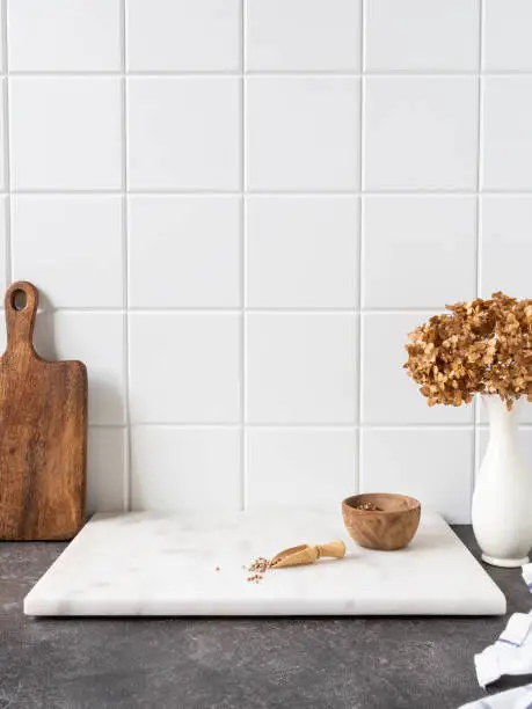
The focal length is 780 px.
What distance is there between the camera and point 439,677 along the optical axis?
0.76 meters

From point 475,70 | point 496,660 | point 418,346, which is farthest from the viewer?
point 475,70

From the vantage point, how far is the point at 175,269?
1213mm

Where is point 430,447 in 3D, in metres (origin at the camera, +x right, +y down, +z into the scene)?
(0.26, 0.15, 1.23)

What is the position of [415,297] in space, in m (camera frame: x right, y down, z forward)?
(0.23, -0.09, 1.21)

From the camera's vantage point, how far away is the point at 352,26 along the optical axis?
46.5 inches

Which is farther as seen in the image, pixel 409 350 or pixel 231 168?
pixel 231 168

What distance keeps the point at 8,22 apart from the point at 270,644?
0.98m

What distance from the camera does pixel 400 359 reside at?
122cm

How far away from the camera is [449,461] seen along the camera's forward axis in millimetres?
1229

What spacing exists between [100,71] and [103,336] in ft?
1.35

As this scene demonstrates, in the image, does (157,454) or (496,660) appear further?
(157,454)

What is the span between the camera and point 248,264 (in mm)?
1211

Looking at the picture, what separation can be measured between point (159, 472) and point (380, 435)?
0.36 meters

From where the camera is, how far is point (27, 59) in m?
1.20

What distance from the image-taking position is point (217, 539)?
111 centimetres

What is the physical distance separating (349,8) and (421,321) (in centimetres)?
49

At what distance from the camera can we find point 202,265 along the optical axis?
121 centimetres

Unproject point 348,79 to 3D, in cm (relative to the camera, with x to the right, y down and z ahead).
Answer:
(13, -42, 119)

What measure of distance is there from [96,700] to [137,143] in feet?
2.67

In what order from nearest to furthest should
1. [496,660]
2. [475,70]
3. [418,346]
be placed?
[496,660], [418,346], [475,70]

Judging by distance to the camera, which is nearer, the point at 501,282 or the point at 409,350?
the point at 409,350

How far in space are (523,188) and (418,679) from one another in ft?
2.52
